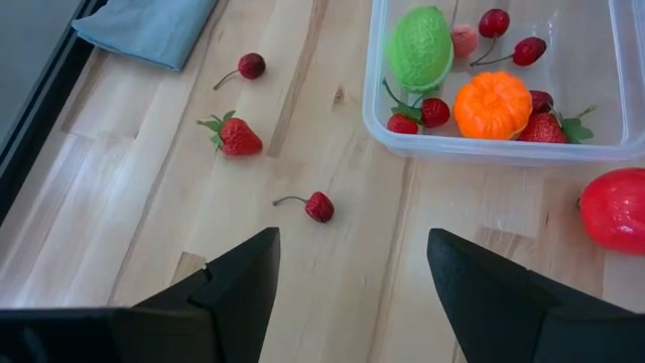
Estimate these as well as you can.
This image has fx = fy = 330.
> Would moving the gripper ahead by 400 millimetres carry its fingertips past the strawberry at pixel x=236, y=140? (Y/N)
Y
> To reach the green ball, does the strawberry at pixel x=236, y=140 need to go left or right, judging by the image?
right
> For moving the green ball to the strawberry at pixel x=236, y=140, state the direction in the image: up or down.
down
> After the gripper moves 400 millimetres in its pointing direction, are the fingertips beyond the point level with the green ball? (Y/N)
Y
